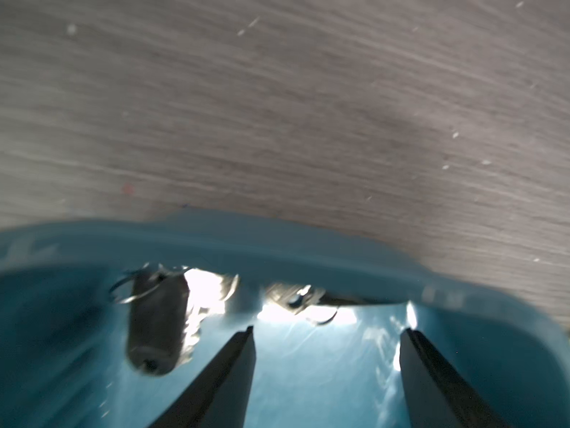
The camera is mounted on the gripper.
the black fob key at (157, 322) alignment move from the gripper axis	0.063 meters to the left; 0.010 meters up
